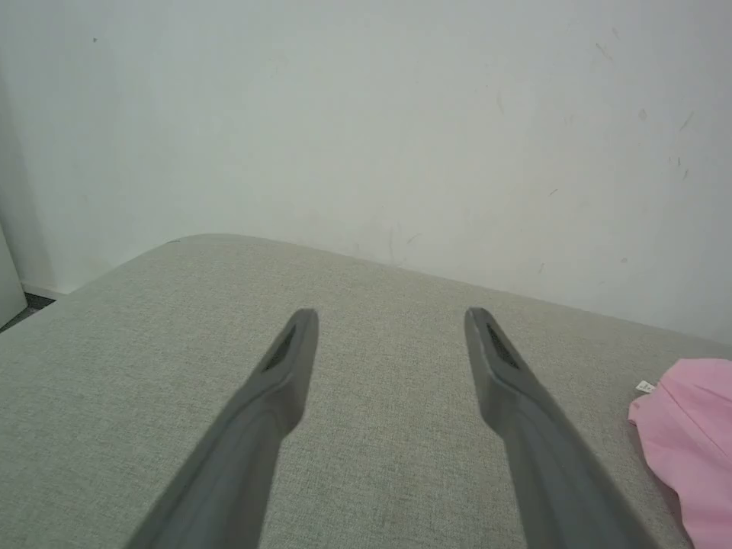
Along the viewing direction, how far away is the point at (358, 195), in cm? About 63.6 centimeters.
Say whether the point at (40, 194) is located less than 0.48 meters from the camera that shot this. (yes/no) No
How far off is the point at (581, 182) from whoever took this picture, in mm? Somewhere near 546 millimeters.
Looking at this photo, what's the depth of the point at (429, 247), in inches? 25.6 inches, roughly.
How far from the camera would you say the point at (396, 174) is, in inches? It's roughly 23.9 inches from the lens.
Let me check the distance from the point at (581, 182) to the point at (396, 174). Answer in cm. Straight line: 28.8 centimeters.
